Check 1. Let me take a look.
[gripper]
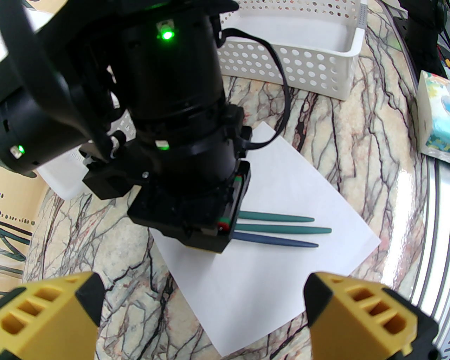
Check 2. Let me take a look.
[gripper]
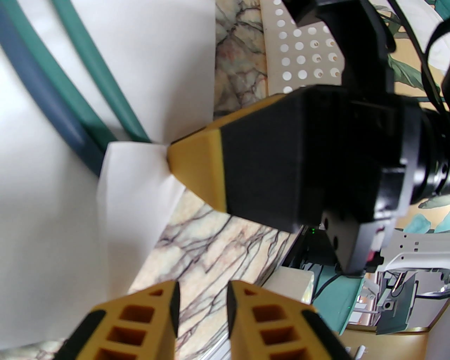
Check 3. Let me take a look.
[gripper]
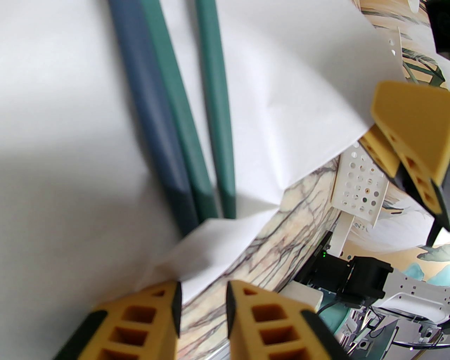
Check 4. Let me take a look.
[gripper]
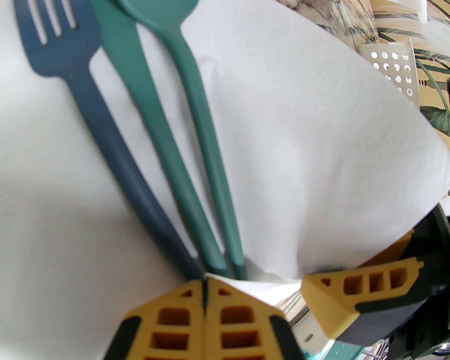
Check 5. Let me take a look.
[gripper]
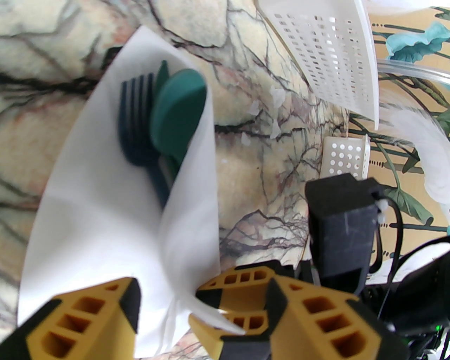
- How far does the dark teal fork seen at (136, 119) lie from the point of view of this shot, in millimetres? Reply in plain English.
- Approximately 118 millimeters.
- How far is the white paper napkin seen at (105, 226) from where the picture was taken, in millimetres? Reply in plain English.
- 113 millimeters or so.
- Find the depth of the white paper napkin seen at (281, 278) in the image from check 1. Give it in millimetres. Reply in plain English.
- Somewhere near 200 millimeters.
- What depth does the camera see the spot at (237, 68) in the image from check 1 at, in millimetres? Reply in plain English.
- I'd say 313 millimeters.
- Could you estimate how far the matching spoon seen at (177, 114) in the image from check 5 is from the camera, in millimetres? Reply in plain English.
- Maybe 120 millimeters.
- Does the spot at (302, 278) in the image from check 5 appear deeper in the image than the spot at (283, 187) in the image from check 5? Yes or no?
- No.
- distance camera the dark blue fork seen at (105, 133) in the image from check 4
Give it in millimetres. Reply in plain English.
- It's about 61 millimeters away.
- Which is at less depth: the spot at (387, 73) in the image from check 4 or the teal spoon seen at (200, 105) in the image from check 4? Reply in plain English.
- That's the teal spoon seen at (200, 105) in the image from check 4.
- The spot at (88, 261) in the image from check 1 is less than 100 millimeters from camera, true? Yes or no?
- No.
